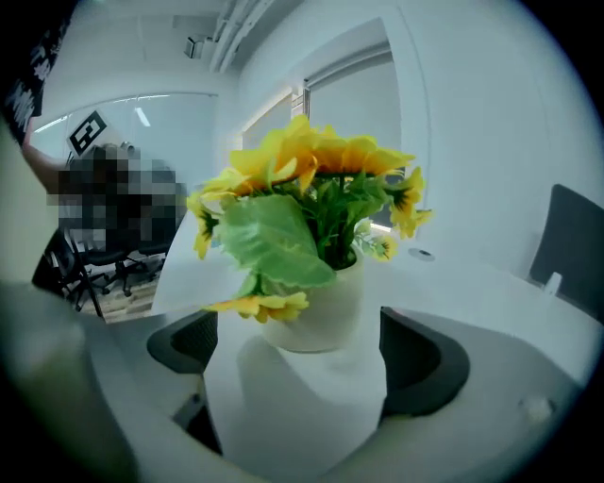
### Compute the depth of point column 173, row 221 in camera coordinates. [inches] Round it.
52

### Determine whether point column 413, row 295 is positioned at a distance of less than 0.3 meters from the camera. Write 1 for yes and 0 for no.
1

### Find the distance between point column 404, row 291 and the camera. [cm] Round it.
17

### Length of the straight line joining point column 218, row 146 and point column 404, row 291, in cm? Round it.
243

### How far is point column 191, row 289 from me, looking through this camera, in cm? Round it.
17

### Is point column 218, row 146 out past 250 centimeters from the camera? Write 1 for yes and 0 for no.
0

